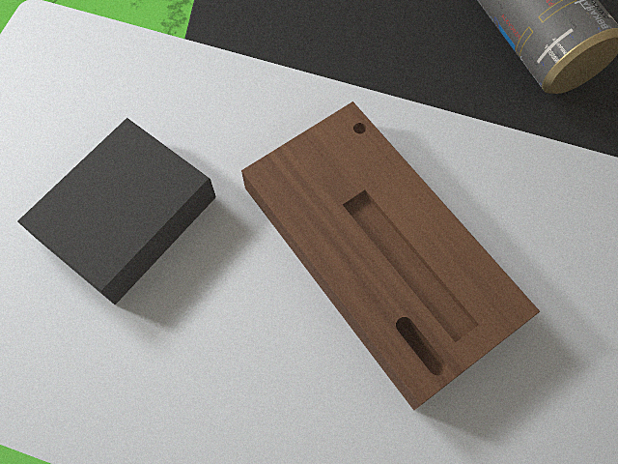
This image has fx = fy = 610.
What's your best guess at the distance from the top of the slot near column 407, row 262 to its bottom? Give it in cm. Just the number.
0.6
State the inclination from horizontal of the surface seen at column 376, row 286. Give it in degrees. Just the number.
0
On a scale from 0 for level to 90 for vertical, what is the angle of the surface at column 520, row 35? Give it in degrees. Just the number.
81
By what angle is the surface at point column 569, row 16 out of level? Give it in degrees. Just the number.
20
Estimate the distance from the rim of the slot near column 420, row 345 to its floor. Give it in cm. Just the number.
2.0
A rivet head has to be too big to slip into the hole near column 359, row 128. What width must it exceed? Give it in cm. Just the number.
0.9
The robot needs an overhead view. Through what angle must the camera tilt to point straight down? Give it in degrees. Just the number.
23
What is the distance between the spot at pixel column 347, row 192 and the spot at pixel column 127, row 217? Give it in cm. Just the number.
14.8
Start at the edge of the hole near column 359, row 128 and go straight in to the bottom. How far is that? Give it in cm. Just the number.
0.5
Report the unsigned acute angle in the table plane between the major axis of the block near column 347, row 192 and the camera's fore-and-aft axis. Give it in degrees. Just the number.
36
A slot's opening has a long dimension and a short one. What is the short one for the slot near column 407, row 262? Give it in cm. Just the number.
2.0
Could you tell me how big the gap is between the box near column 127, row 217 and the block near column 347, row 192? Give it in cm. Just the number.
2.2
